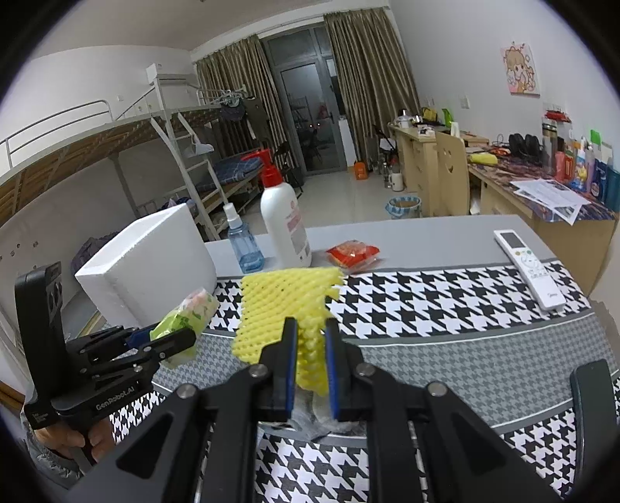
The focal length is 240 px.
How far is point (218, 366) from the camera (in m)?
0.260
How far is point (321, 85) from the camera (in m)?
2.914
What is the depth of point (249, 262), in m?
0.410
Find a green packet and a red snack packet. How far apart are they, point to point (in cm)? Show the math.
Green packet: pixel (194, 313), depth: about 18.8 cm
Red snack packet: pixel (352, 255), depth: about 34.7 cm
Gap in the image plane: about 17.2 cm
Depth gap = 34.7 - 18.8 = 15.9 cm
Distance = sqrt(gap in the image plane^2 + depth gap^2) = sqrt(17.2^2 + 15.9^2) = 23.4 cm
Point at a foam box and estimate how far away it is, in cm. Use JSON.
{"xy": [158, 259], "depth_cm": 27.1}
